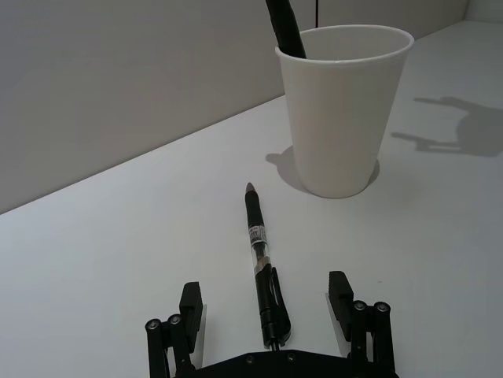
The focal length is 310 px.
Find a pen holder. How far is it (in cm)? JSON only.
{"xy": [338, 117], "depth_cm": 19.9}
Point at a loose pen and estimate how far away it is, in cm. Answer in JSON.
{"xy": [259, 251], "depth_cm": 20.8}
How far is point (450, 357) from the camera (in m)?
0.155
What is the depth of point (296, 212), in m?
0.246
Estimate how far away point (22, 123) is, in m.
0.255
